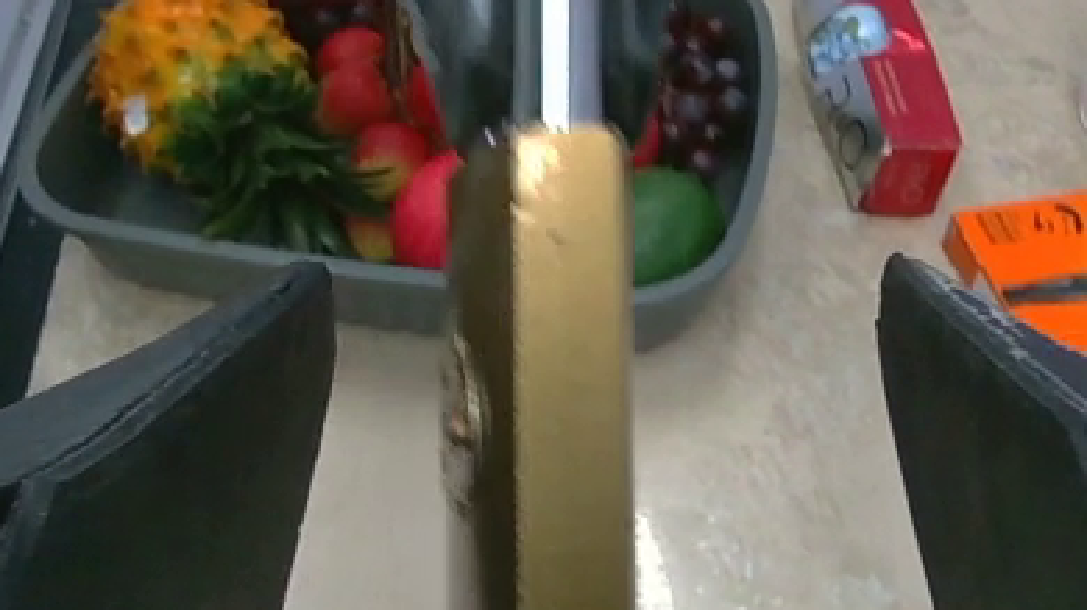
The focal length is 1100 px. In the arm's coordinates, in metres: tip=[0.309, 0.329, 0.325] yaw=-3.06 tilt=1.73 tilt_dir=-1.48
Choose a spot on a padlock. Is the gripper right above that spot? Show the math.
Padlock: pixel (536, 441)
Going straight down, the gripper lands at: (602, 282)
Gap right in the image: about -0.005 m
Gap up in the image: about -0.053 m
Image right, in the arm's axes = (cos(yaw), sin(yaw)) = (cos(-3.06), sin(-3.06)) = (-0.997, -0.082)
Image up, in the arm's axes = (-sin(yaw), cos(yaw)) = (0.082, -0.997)
Move = gap right * image right + gap up * image up = -0.005 * (-0.997, -0.082) + (-0.053) * (0.082, -0.997) = (0.001, 0.053) m
New position = tip + move = (0.309, 0.329) + (0.001, 0.053) = (0.310, 0.382) m
Distance to move = sqrt(0.001^2 + 0.053^2) = 0.053 m
Lined up (within 0.02 m)? 0.053 >= 0.02, so no
